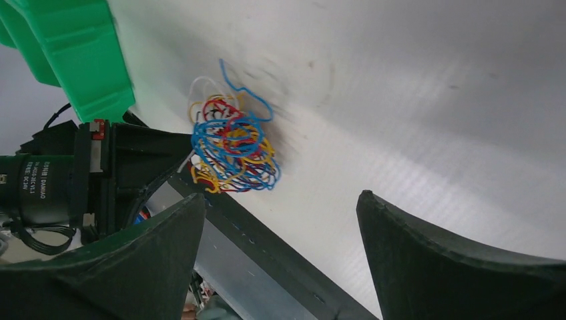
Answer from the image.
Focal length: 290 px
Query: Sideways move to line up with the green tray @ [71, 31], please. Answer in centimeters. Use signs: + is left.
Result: +22.4
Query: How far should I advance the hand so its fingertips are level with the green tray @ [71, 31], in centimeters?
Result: 22.4
